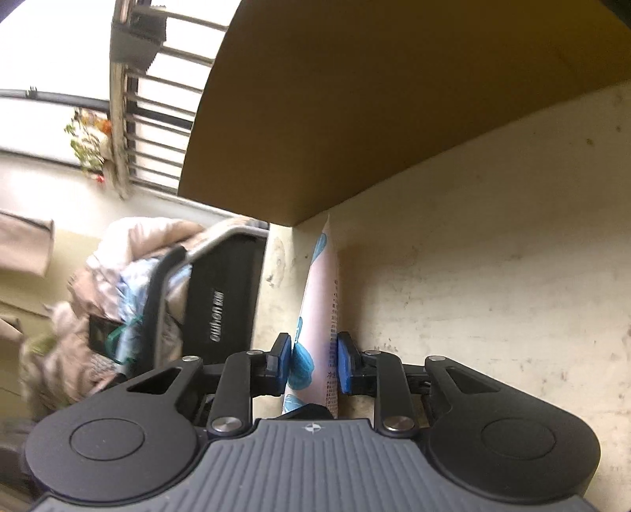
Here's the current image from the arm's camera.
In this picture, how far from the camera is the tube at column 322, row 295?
Estimated at 14.4 centimetres.
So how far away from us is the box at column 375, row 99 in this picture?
10.6 centimetres or so.
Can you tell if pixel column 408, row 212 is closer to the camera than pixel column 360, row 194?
yes
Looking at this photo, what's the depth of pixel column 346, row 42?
It's 7.9 centimetres away.
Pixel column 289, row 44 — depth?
8.2 centimetres from the camera.
